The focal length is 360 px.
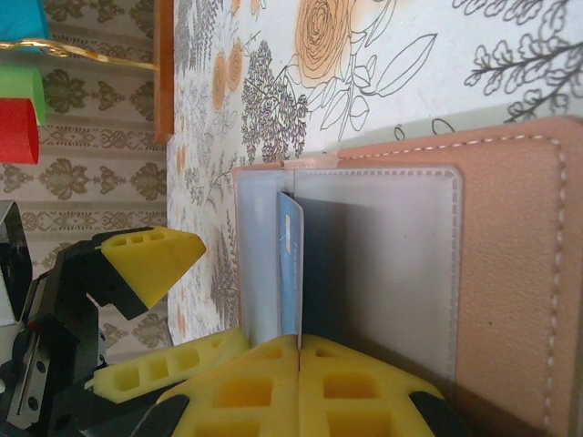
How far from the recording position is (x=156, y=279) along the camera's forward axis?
0.799 ft

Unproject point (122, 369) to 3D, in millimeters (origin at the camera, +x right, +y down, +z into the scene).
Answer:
(-69, 61, 142)

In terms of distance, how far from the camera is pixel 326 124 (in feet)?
0.381

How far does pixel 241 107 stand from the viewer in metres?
0.200

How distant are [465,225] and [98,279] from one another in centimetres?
23.0

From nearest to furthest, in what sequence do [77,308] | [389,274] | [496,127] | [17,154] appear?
[496,127]
[389,274]
[77,308]
[17,154]

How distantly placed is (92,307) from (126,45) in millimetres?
536

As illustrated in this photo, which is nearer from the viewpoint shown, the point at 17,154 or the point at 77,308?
the point at 77,308

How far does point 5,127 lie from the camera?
1.379ft

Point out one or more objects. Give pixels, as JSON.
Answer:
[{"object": "blue credit card", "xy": [289, 264]}]

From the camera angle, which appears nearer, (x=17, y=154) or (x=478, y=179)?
(x=478, y=179)

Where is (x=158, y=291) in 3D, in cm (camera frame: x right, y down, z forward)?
(-9.5, 5.2, 24.8)

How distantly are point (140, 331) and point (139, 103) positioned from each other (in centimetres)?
41.0

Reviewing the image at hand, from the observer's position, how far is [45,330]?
0.574ft

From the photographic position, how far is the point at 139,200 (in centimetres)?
63.2

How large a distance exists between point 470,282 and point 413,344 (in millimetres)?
22

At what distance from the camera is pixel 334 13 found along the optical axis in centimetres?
11.0

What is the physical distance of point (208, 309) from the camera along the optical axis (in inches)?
11.69
